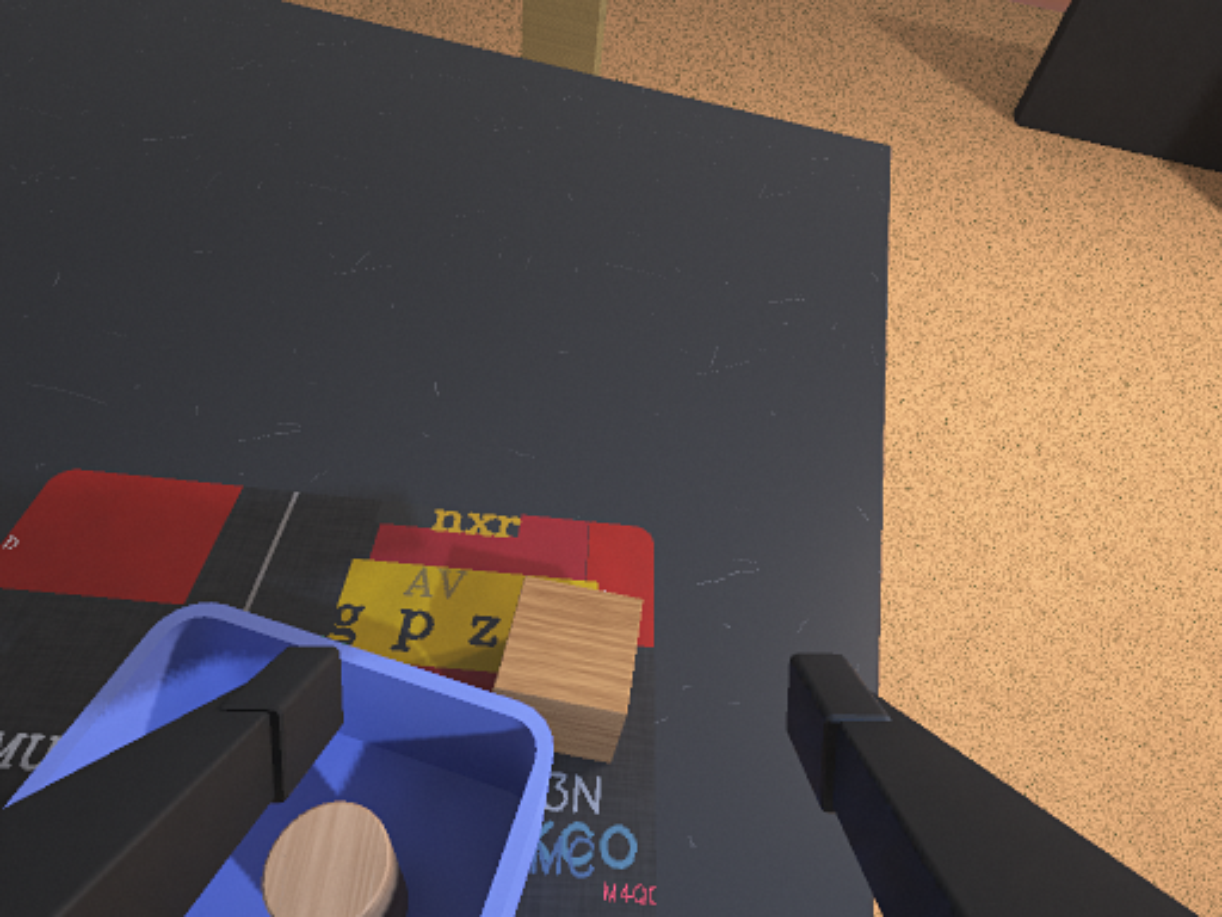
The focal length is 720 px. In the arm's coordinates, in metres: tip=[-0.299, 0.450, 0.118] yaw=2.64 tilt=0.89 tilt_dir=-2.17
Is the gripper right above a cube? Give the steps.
Cube: pixel (574, 662)
Where the gripper would land if lowered straight down: (534, 867)
Offset right in the picture ≈ 0.007 m
Offset up in the picture ≈ 0.050 m
Picture right, in the arm's axes = (cos(yaw), sin(yaw)) = (cos(2.64), sin(2.64)) = (-0.877, 0.481)
Picture up, in the arm's axes = (-sin(yaw), cos(yaw)) = (-0.481, -0.877)
Move = offset right × picture right + offset up × picture up = 0.007 × (-0.877, 0.481) + 0.050 × (-0.481, -0.877) = (-0.030, -0.040) m
New position = tip + move = (-0.299, 0.450) + (-0.030, -0.040) = (-0.329, 0.410) m
Length of the move = √((-0.030)² + (-0.040)²) = 0.050 m
Lined up (within 0.02 m)? 0.050 ≥ 0.02, so no
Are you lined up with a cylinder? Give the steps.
Cylinder: pixel (335, 868)
Where the gripper would land if lowered straight down: (534, 867)
Offset right in the picture ≈ -0.051 m
Offset up in the picture ≈ -0.015 m
Picture right, in the arm's axes = (cos(yaw), sin(yaw)) = (cos(2.64), sin(2.64)) = (-0.877, 0.481)
Picture up, in the arm's axes = (-sin(yaw), cos(yaw)) = (-0.481, -0.877)
Move = offset right × picture right + offset up × picture up = -0.051 × (-0.877, 0.481) + (-0.015) × (-0.481, -0.877) = (0.052, -0.011) m
New position = tip + move = (-0.299, 0.450) + (0.052, -0.011) = (-0.247, 0.439) m
Length of the move = √(0.052² + (-0.011)²) = 0.053 m
Lined up (within 0.02 m)? 0.053 ≥ 0.02, so no
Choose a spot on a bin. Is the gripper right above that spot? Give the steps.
Bin: pixel (383, 760)
Where the gripper would land if lowered straight down: (534, 867)
Offset right in the picture ≈ -0.055 m
Offset up in the picture ≈ 0.029 m
Picture right, in the arm's axes = (cos(yaw), sin(yaw)) = (cos(2.64), sin(2.64)) = (-0.877, 0.481)
Picture up, in the arm's axes = (-sin(yaw), cos(yaw)) = (-0.481, -0.877)
Move = offset right × picture right + offset up × picture up = -0.055 × (-0.877, 0.481) + 0.029 × (-0.481, -0.877) = (0.034, -0.052) m
New position = tip + move = (-0.299, 0.450) + (0.034, -0.052) = (-0.265, 0.398) m
Length of the move = √(0.034² + (-0.052)²) = 0.062 m
Lined up (within 0.02 m)? 0.062 ≥ 0.02, so no
